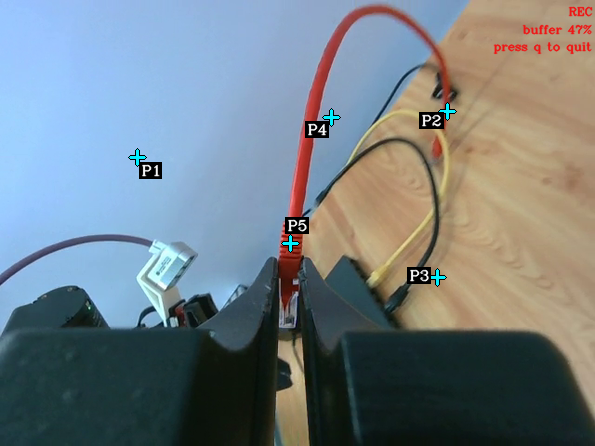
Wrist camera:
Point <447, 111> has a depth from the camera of 17.4 inches.
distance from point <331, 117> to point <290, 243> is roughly 19.5 inches
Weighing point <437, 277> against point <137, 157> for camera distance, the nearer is point <437, 277>.
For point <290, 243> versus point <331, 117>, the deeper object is point <331, 117>.
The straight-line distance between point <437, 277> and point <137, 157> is 17.8 inches.
